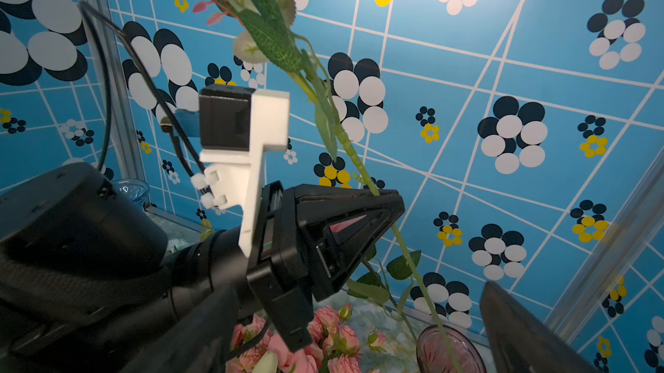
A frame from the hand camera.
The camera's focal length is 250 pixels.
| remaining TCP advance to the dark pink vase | 146 millimetres |
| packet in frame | nope |
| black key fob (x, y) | can't see any black key fob |
